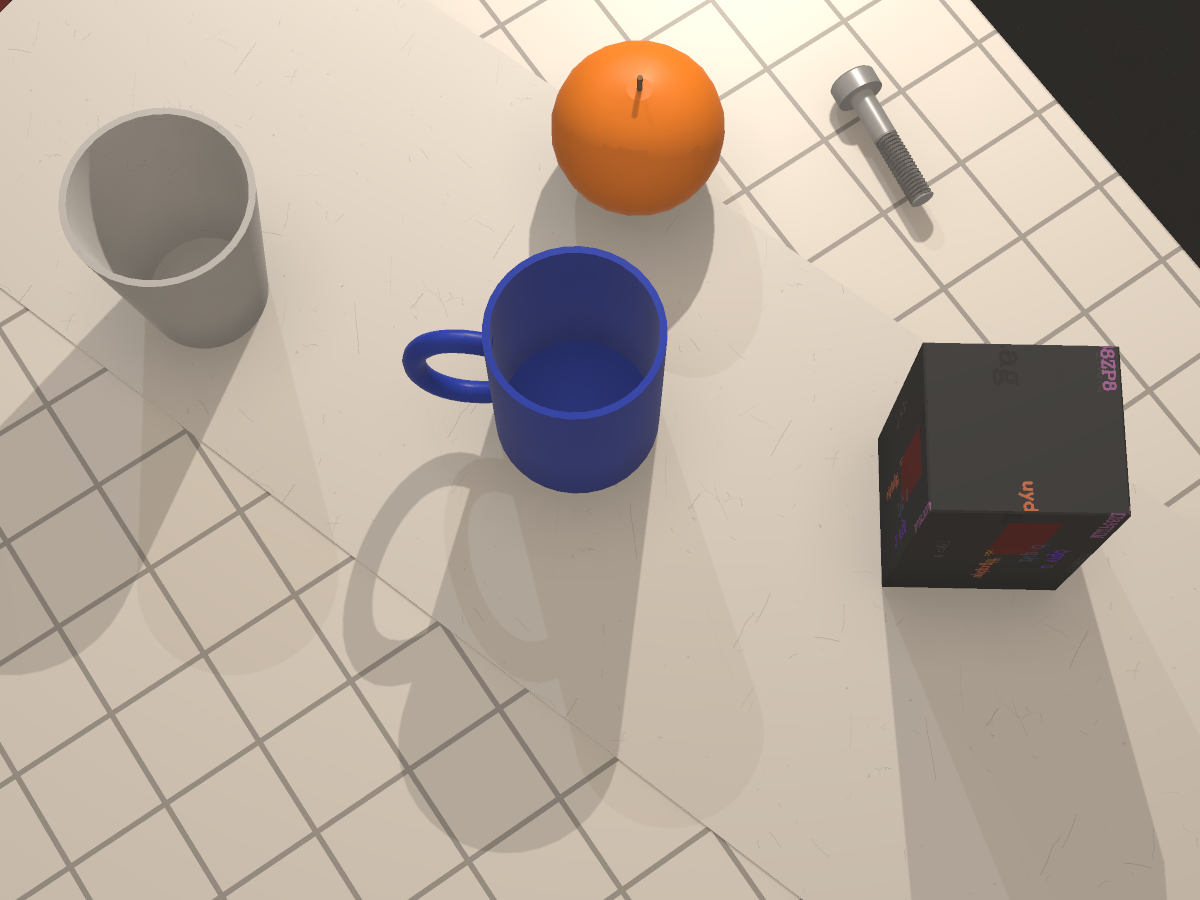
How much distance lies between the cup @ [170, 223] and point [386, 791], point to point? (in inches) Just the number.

10.9

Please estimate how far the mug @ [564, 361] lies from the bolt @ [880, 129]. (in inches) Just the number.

7.3

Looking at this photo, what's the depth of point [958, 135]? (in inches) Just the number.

34.6

